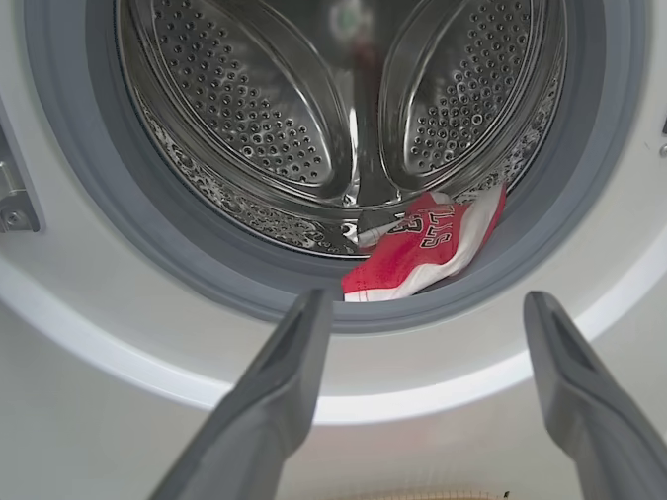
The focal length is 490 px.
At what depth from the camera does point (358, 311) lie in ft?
1.07

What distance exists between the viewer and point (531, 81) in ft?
1.73

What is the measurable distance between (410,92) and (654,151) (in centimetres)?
33.5

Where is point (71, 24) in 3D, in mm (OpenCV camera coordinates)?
(-116, -101, 233)

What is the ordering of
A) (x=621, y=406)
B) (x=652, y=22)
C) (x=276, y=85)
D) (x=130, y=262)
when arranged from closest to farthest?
(x=621, y=406) < (x=652, y=22) < (x=130, y=262) < (x=276, y=85)

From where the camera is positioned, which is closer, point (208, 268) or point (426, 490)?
point (208, 268)

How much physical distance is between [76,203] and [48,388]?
125 mm

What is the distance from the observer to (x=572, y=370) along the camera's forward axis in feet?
0.22

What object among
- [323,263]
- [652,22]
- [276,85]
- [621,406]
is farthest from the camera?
[276,85]

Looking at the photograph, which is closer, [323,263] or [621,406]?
[621,406]

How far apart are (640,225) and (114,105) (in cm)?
32.1

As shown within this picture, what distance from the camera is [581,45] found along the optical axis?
0.811ft

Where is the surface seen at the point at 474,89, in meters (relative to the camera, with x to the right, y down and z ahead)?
(0.166, -0.191, 0.546)

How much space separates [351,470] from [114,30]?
34.0cm

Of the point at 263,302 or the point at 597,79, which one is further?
the point at 263,302

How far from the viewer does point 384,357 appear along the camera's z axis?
0.35 meters

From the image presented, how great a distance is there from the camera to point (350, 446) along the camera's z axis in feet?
1.23

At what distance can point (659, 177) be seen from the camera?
26.6cm

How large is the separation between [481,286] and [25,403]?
29.6 cm

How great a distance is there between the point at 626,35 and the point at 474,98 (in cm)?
34.1

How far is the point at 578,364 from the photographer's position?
0.224 ft

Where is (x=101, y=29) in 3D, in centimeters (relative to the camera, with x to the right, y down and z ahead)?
(-11.1, -10.7, 25.1)

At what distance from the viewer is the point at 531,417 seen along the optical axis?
1.194 feet
